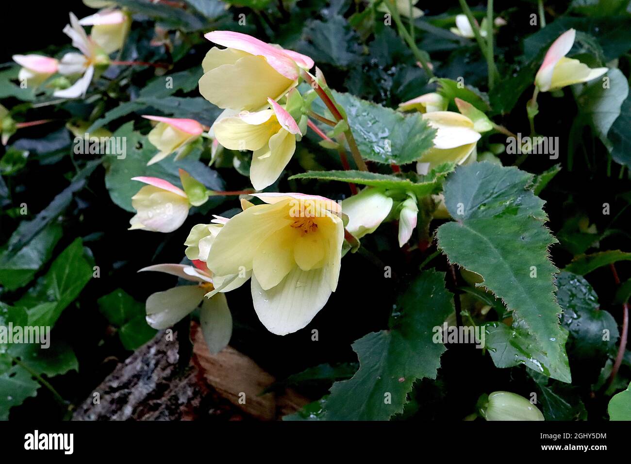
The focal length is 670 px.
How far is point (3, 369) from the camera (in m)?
0.421
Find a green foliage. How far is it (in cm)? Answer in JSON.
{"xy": [507, 248], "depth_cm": 27.2}
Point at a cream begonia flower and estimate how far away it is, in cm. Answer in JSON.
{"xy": [283, 256], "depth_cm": 28.1}
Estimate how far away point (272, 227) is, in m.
0.277
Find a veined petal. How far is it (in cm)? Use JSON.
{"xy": [243, 84], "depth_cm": 28.4}
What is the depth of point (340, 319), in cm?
37.0
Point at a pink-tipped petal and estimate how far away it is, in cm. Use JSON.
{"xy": [258, 50], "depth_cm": 27.4}
